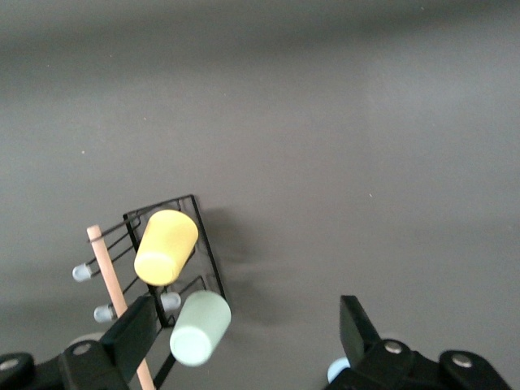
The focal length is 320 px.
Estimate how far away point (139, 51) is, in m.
0.493
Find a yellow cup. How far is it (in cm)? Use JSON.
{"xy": [171, 236], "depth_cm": 43.5}
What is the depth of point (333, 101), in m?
0.476
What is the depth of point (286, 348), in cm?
57.1
